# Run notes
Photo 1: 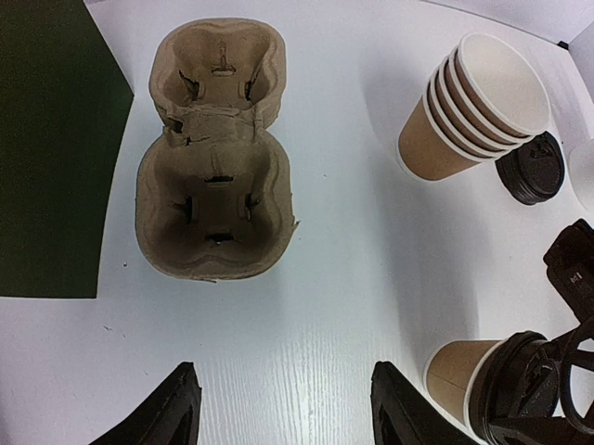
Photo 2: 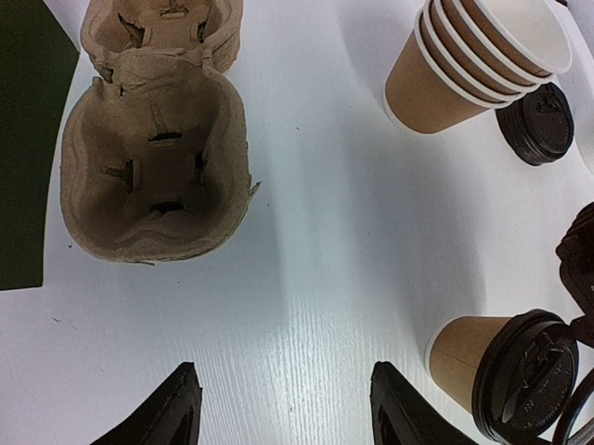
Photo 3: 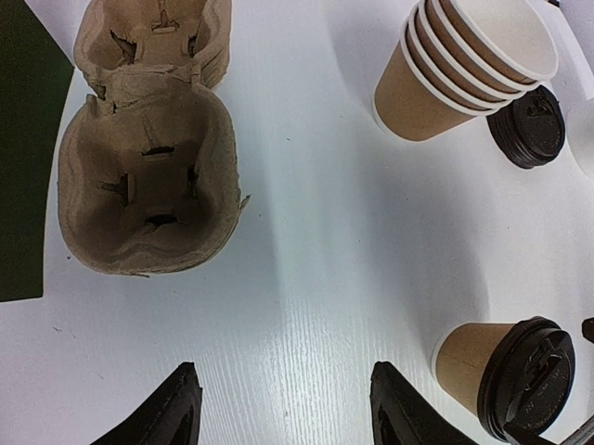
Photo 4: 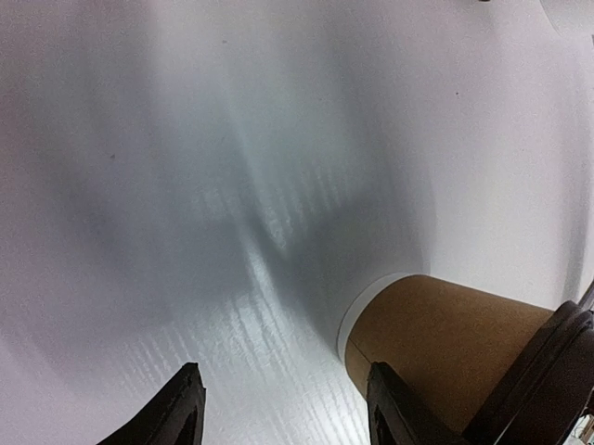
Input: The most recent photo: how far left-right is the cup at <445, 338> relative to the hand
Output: 5.1cm to the right
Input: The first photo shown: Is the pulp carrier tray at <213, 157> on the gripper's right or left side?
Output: Left
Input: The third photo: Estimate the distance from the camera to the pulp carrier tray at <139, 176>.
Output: 19.1cm
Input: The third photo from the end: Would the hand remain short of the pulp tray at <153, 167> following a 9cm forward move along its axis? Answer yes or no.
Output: Yes
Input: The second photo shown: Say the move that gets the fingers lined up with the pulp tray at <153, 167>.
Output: 8.5cm to the left, 3.7cm up
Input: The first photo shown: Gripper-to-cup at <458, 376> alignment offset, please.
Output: 12.9cm to the right, 10.5cm down
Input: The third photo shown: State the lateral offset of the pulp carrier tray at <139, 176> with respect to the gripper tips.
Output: 9.8cm to the left
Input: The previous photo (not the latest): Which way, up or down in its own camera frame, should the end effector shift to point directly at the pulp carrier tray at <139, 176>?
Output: Up
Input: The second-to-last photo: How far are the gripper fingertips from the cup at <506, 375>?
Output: 14.3cm
